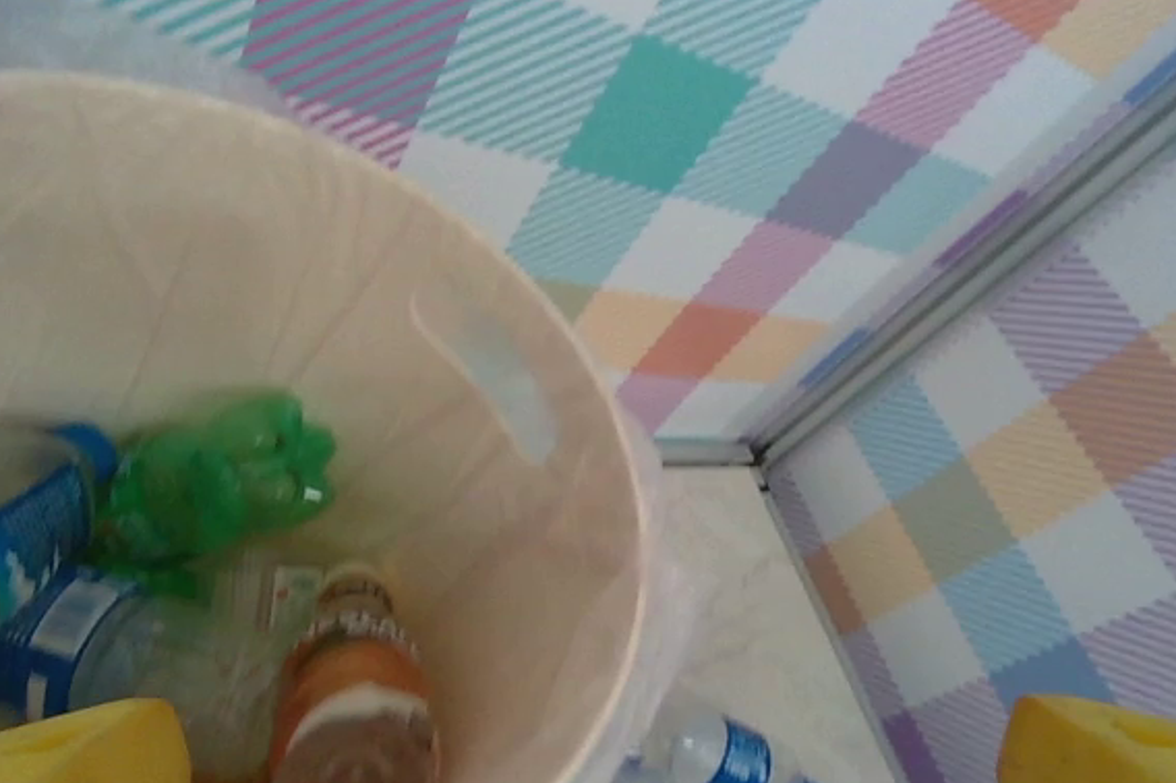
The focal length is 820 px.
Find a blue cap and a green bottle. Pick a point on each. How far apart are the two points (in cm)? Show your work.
Blue cap: at (87, 438), depth ≈ 36.3 cm
Green bottle: at (197, 485), depth ≈ 35.6 cm
Difference across the image ≈ 5.7 cm
Depth difference = 36.3 - 35.6 = 0.7 cm
Straight-line distance = √(difference across the image² + depth difference²) = √(5.7² + 0.7²) = 5.7 cm
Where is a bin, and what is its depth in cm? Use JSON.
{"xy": [152, 247], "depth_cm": 31.2}
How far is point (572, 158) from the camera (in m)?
0.467
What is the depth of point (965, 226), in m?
0.667
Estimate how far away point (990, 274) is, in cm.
68.7
